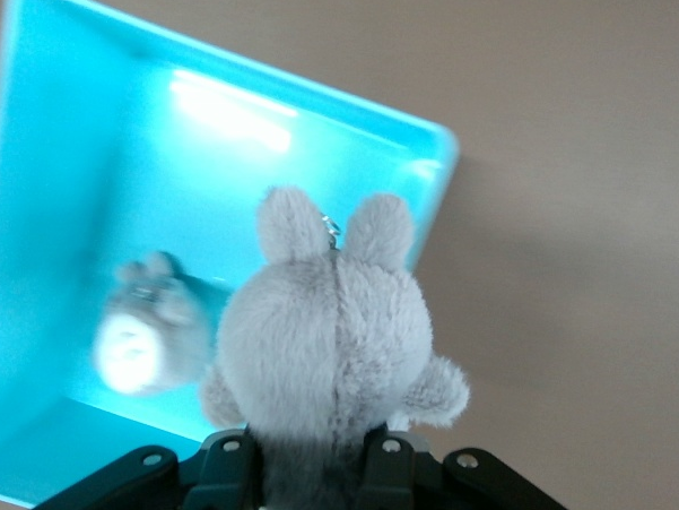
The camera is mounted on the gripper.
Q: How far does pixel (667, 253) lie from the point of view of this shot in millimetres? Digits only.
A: 335
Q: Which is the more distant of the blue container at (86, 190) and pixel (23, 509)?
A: pixel (23, 509)
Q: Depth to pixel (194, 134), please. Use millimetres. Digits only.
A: 333
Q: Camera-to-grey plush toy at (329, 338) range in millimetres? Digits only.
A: 116
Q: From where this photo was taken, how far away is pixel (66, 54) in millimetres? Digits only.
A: 271
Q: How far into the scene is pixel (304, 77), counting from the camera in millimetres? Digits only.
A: 322
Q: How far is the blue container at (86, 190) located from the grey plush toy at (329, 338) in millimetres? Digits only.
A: 295
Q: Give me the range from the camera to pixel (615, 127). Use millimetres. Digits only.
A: 317
